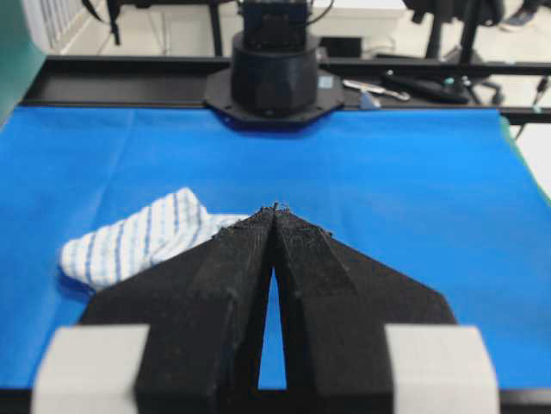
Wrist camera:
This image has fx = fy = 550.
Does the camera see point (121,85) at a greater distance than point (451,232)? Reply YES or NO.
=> YES.
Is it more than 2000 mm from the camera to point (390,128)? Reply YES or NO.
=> NO.
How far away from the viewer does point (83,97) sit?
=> 873 mm.
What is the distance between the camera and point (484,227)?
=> 597 mm.
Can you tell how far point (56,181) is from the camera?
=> 662 mm.
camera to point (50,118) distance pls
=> 798 mm.
